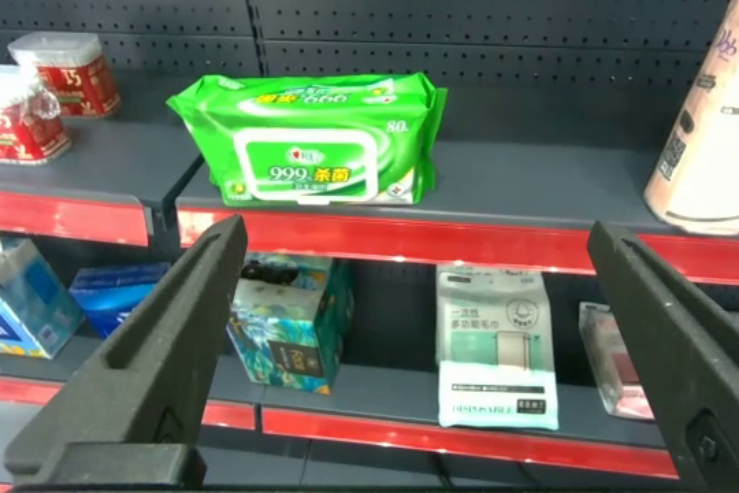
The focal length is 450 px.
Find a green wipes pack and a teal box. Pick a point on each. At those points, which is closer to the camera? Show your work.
Green wipes pack: at (309, 141), depth ≈ 34.8 cm
Teal box: at (288, 327), depth ≈ 57.6 cm
Depths: 34.8 < 57.6
Closer: green wipes pack
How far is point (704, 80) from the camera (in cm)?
33.7
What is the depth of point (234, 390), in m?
0.681
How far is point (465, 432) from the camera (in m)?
0.656
